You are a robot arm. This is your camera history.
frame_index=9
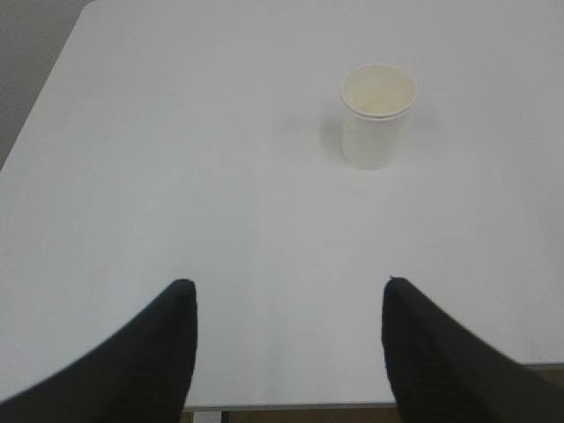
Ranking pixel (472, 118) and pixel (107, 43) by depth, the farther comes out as pixel (107, 43).
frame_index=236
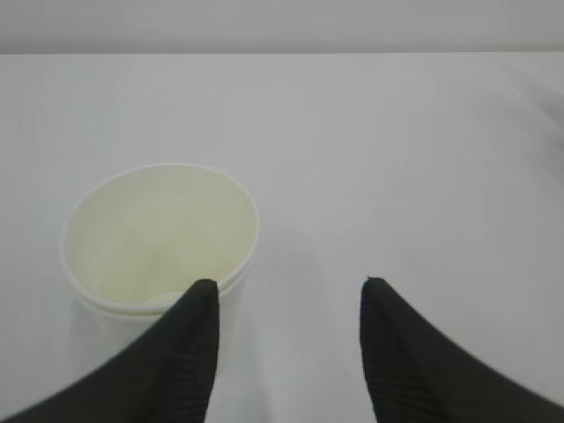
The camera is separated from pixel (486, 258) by 275 millimeters.
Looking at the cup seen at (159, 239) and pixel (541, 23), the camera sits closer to the cup seen at (159, 239).
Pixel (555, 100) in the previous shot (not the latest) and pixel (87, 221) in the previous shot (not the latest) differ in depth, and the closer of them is pixel (87, 221) in the previous shot (not the latest).
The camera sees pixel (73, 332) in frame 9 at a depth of 351 millimeters.
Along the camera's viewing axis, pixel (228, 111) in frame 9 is 512 millimeters out.
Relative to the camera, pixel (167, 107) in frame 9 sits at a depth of 520 millimeters.
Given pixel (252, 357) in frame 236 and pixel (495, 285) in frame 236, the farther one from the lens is pixel (495, 285) in frame 236.
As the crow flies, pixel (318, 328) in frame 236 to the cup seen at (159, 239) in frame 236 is 92 millimeters.
